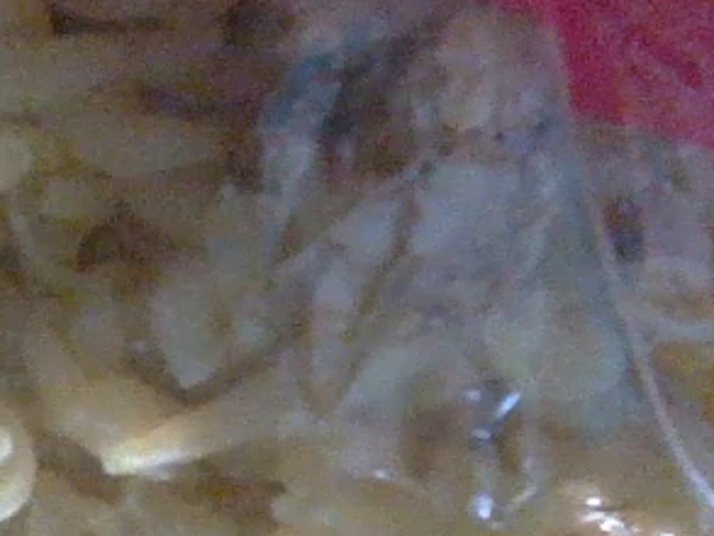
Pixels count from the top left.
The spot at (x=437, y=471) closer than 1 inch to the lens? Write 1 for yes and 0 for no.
0

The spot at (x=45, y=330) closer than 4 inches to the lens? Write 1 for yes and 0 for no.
1

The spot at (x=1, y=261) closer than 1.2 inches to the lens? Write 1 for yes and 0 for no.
0

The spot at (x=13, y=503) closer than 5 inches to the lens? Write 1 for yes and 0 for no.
1

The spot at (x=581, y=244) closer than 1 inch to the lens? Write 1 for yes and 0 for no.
0

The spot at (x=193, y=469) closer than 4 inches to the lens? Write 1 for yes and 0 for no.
1

